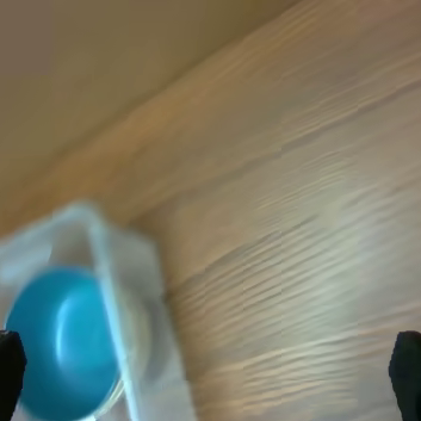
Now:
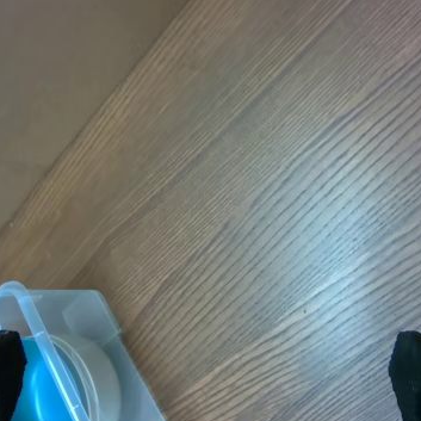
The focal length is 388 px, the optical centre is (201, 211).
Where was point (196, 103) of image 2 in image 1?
[315, 83]
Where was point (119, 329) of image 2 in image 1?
[163, 288]
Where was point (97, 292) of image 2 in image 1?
[152, 244]
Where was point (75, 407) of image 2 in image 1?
[121, 352]
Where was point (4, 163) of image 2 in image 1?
[95, 87]
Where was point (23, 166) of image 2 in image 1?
[110, 96]
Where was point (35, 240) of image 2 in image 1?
[96, 174]
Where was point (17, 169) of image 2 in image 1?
[103, 98]
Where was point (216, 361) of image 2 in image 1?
[261, 349]
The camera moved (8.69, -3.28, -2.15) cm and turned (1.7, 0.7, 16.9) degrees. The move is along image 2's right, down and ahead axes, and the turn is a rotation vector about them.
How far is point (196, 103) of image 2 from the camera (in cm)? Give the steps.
In image 1: (315, 83)
Lens distortion: small
Without the rotation = (315, 83) rotated by (-1.7, -0.7, -16.9) degrees = (269, 69)
Shift in x = 269 − 196 = 73 px
Pixels from centre = 269 − 201 = 68 px
Depth = (focal length × move right − pixels from centre × move ahead) / shift = (388 × 8.69 − 68 × (-2.15)) / 73 = (3371.72 − (-146.2)) / 73 = 3517.92 / 73 = 48.2 cm
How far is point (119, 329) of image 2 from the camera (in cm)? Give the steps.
In image 1: (163, 288)
Lens distortion: small
Without the rotation = (163, 288) rotated by (-1.7, -0.7, -16.9) degrees = (184, 308)
Shift in x = 184 − 119 = 65 px
Pixels from centre = 184 − 201 = -17 px
Depth = (focal length × move right − pixels from centre × move ahead) / shift = (388 × 8.69 − (-17) × (-2.15)) / 65 = (3371.72 − 36.55) / 65 = 3335.17 / 65 = 51.3 cm
